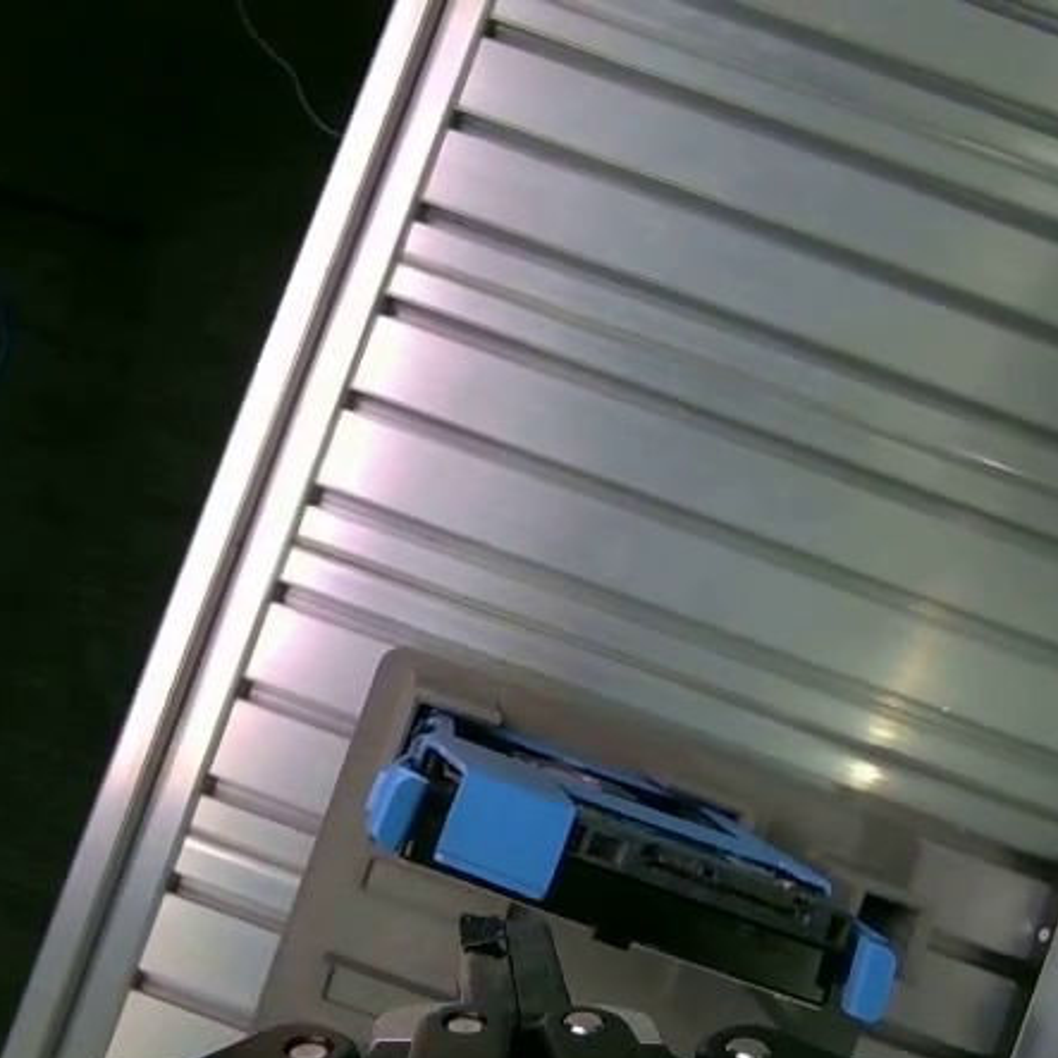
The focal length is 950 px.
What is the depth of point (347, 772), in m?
0.356
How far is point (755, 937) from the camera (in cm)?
20.8
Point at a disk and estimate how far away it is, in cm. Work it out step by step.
Position in the image: (665, 865)
Edges: (385, 769), (894, 956)
Span in pixels = √((894 − 385)² + (956 − 769)²) = 542 px
Actual span ≈ 11.5 cm
Distance = focal length × actual span / span in pixels = 950 × 11.5 / 542 = 20.2 cm
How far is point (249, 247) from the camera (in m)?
1.192
